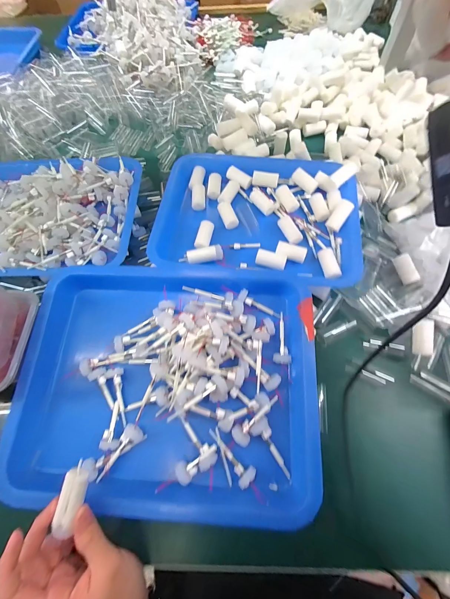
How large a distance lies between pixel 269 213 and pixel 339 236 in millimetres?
107

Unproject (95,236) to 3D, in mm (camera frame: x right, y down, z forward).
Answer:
(-186, -91, 381)

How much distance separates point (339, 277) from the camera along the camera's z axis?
0.350 meters

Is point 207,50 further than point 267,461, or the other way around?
point 207,50

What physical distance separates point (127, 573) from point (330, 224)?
444 mm

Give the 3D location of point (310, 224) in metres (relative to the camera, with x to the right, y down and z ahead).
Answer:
(0.126, -0.111, 0.391)

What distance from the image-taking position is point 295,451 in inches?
11.06

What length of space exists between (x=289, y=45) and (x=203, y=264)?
0.583 meters

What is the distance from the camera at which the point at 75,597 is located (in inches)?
8.39

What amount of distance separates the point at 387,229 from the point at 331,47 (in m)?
0.494

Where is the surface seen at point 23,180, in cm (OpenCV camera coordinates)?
(-29.5, -17.5, 38.9)

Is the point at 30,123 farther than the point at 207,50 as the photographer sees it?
No

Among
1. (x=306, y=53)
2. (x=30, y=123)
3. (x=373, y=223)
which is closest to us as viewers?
(x=373, y=223)

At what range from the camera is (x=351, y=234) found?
361 mm

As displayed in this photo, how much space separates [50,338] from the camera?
1.068ft

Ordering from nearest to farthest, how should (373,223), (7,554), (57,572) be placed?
(7,554) < (57,572) < (373,223)

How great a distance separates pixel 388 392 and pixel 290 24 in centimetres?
91.1

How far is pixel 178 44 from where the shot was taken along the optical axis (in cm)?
58.3

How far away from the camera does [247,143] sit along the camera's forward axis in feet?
1.503

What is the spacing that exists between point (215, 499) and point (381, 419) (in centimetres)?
20.9

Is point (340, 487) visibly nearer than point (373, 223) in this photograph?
Yes

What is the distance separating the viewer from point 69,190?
1.308ft

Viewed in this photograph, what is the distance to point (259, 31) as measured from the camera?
688 millimetres
